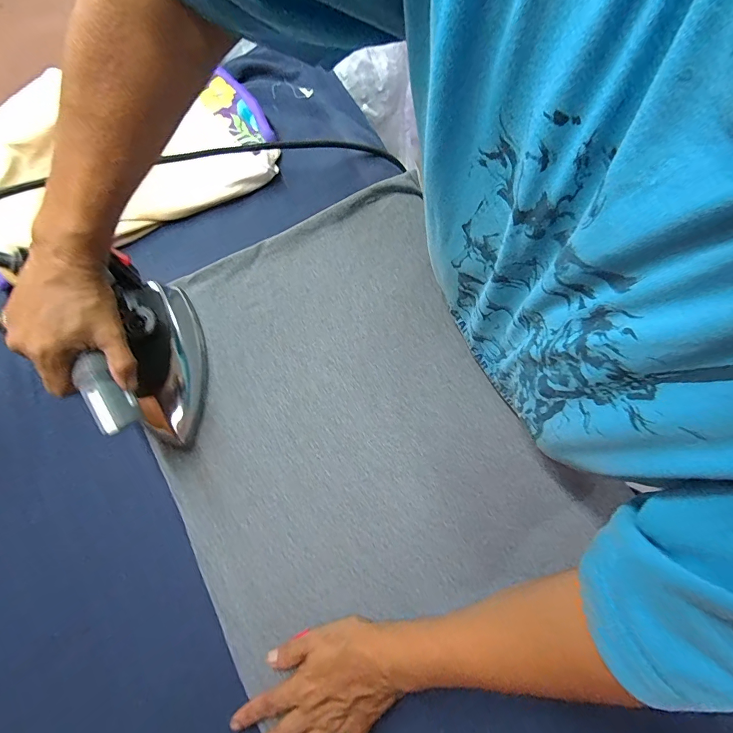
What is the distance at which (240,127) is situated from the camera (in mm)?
490

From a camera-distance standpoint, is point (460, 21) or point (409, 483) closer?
point (460, 21)

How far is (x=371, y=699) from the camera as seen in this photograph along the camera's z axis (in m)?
0.30

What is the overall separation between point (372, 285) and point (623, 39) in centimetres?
32.2

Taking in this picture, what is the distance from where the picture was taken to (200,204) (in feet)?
1.53

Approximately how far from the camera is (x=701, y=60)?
118 millimetres

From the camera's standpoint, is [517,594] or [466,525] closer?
[517,594]

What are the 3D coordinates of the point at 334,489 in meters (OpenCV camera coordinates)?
(-0.033, 0.128, 0.376)

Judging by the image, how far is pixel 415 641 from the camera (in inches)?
11.30

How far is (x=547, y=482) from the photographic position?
1.206 feet

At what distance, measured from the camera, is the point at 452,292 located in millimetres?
341

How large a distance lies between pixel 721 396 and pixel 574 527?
0.26 metres

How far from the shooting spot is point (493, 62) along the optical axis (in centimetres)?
16.7

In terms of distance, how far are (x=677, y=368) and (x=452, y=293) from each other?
199mm

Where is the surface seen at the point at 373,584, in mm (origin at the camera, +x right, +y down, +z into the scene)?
(7, 210, 349)

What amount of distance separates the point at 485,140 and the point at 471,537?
1.113 feet

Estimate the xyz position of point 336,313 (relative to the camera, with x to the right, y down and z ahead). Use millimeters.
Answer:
(-36, -64, 433)

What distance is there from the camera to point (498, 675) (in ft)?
0.82

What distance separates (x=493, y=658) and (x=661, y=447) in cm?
18.9

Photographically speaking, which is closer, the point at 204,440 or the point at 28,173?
the point at 204,440

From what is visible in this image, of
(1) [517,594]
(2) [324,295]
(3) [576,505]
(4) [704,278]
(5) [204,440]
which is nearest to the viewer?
(4) [704,278]

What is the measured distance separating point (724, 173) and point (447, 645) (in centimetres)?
32.0

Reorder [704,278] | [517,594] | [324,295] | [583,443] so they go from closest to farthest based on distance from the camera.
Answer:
[704,278] → [583,443] → [517,594] → [324,295]
